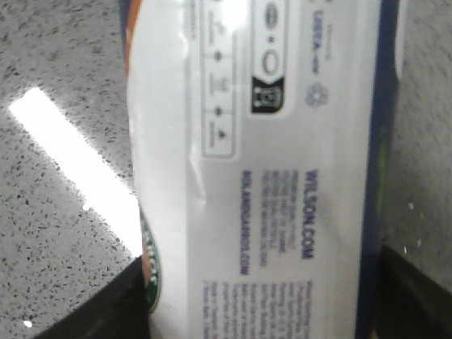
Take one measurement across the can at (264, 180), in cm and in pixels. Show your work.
Physical size ≈ 5.0 cm
Opposite edges: (135, 180), (381, 180)
Apparent size = 381 - 135 = 246 px
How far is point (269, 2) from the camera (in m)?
0.07
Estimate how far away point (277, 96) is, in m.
0.07
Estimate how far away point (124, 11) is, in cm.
7.3
